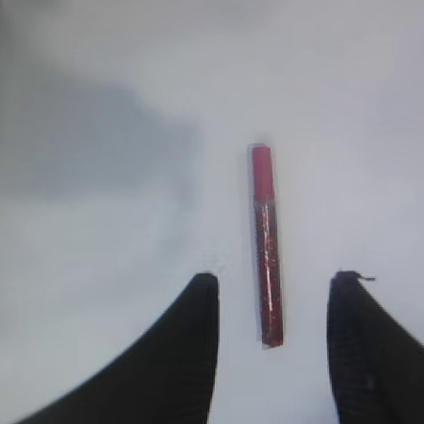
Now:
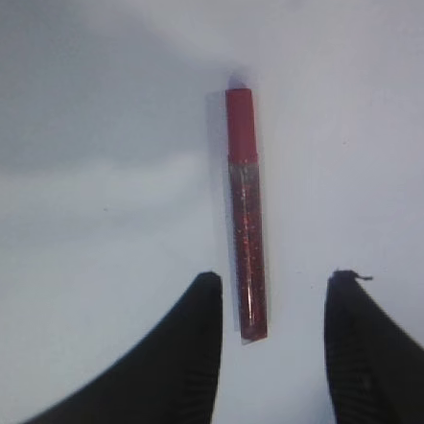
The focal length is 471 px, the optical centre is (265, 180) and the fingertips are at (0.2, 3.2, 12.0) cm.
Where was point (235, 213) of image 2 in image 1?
[258, 238]
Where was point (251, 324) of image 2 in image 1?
[271, 331]
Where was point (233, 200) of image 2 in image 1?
[257, 228]
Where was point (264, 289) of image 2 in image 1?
[280, 299]
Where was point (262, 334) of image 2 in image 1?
[279, 339]
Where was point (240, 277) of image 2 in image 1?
[261, 290]
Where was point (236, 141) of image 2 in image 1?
[258, 184]
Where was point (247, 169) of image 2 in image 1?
[267, 205]
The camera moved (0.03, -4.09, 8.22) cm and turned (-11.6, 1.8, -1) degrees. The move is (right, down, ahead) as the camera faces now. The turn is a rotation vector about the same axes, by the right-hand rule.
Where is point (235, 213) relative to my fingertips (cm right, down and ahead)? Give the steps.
Match in image 1: (258, 238)
Lens distortion: small
Corrected for the turn = (258, 238) rotated by (11.6, -1.8, 1) degrees = (243, 142)
Shift in y = 142 - 213 = -71 px
Pixels from centre = 142 - 180 = -38 px
Depth = (focal length * move down - pixels from centre * move ahead) / shift = (471 * (-4.09) - (-38) * 8.22) / (-71) = (-1926.39 - (-312.36)) / (-71) = -1614.03 / (-71) = 22.7 cm
Right of the camera = (x - centre x) * depth / focal length = (235 - 265) * 22.7 / 471 = -1.4 cm
Down from the camera = (y - centre y) * depth / focal length = (213 - 180) * 22.7 / 471 = 1.6 cm
From the fingertips = (right, down, depth) - fingertips = (-1.4, 1.6, 22.7) - (0.2, 3.2, 12.0) = (-1.6, -1.6, 10.7) cm
If I closed now, would that point be between the fingertips? no
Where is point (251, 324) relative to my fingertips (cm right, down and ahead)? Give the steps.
Match in image 1: (271, 331)
Lens distortion: small
Corrected for the turn = (271, 331) rotated by (11.6, -1.8, 1) degrees = (254, 231)
Shift in y = 231 - 324 = -93 px
Pixels from centre = 231 - 180 = 51 px
Depth = (focal length * move down - pixels from centre * move ahead) / shift = (471 * (-4.09) - 51 * 8.22) / (-93) = (-1926.39 - 419.22) / (-93) = -2345.61 / (-93) = 25.2 cm
Right of the camera = (x - centre x) * depth / focal length = (251 - 265) * 25.2 / 471 = -0.7 cm
Down from the camera = (y - centre y) * depth / focal length = (324 - 180) * 25.2 / 471 = 7.7 cm
From the fingertips = (right, down, depth) - fingertips = (-0.7, 7.7, 25.2) - (0.2, 3.2, 12.0) = (-0.9, 4.5, 13.2) cm
If I closed now, would that point be between the fingertips? no
